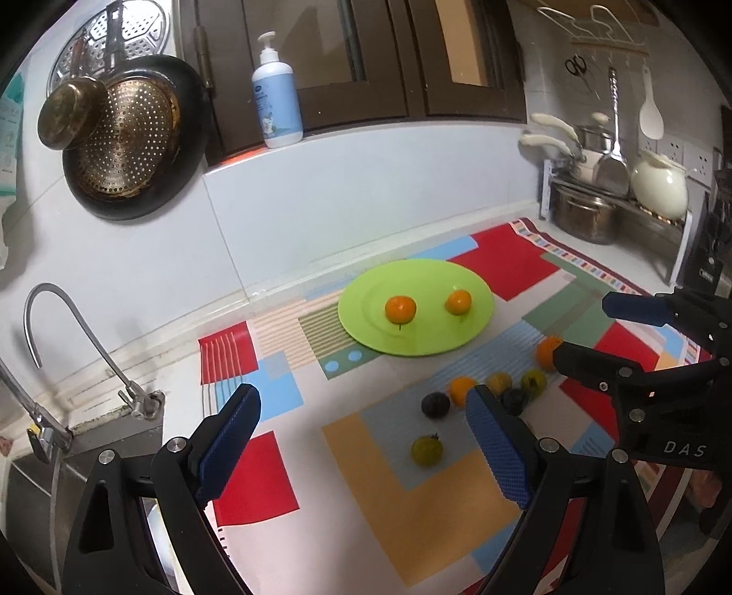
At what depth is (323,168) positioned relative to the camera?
1.195 ft

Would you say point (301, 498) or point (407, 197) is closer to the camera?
point (301, 498)

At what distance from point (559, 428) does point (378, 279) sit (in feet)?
1.100

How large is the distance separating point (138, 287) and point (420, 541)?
46.4cm

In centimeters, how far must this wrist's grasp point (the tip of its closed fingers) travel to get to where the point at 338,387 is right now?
18.8

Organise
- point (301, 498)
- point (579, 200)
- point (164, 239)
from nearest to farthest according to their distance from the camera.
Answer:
point (301, 498), point (164, 239), point (579, 200)

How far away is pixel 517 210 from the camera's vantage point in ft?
1.837

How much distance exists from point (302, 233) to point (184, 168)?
0.200 meters

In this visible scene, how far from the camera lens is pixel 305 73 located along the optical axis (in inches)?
13.17

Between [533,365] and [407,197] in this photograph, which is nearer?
[533,365]

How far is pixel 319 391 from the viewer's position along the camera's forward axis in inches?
12.13

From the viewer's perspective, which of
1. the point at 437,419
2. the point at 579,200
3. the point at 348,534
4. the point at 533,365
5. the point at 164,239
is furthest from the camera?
the point at 579,200

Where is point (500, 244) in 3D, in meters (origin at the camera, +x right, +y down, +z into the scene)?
(0.275, -0.133, 0.505)

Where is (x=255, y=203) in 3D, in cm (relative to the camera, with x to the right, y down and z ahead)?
(-14.8, -14.9, 34.9)

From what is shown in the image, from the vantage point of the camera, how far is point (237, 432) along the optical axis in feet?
0.276

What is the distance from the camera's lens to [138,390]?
29.9 cm

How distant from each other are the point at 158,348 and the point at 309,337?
256mm

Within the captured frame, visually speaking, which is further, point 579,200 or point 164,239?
point 579,200

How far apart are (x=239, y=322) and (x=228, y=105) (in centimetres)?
34.5

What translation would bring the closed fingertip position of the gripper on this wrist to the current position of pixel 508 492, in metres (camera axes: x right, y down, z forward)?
(0.043, 0.019, -0.068)

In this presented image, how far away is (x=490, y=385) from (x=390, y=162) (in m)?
0.352

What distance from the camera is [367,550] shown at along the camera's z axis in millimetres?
163

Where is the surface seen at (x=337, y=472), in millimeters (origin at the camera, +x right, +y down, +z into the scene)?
(-23, 148, 227)

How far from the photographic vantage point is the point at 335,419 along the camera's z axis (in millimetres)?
276

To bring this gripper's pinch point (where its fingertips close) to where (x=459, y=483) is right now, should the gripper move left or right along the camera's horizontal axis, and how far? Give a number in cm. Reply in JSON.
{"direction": "right", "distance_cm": 8.3}

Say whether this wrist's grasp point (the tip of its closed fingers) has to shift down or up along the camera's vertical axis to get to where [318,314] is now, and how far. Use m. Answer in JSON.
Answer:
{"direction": "up", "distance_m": 0.029}

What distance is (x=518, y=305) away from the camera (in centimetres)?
36.6
